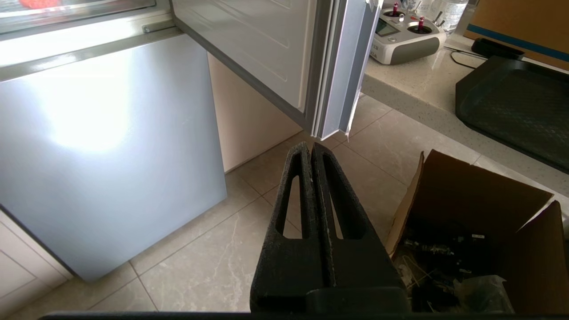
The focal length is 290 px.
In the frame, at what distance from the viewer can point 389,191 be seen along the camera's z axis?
1501 millimetres

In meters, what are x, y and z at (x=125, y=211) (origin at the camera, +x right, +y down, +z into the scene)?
(-0.561, 0.177, 0.990)

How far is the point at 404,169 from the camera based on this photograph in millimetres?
1629

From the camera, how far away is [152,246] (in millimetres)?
1214

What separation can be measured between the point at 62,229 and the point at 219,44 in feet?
2.438

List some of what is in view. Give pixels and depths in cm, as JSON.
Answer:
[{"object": "counter", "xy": [414, 84], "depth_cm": 55.4}, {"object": "black tray", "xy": [510, 106], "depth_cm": 51.2}, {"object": "remote controller", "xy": [404, 35], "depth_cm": 58.4}, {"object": "open cardboard box", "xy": [467, 222], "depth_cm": 121.9}]

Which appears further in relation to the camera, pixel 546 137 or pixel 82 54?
pixel 82 54

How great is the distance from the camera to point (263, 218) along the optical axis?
1.337 m

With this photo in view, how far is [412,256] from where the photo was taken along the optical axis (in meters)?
1.246

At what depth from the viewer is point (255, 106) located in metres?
1.296

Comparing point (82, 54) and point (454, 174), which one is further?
point (454, 174)

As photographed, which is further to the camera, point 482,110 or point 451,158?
point 451,158

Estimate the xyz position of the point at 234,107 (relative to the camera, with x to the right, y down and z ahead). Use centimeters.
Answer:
(-22.2, -21.9, 120.5)

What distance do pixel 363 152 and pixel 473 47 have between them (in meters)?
1.069

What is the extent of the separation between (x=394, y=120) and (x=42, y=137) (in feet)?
5.993

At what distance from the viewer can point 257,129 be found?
1396 millimetres

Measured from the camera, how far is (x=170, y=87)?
0.861 metres

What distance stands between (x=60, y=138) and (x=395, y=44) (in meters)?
0.823
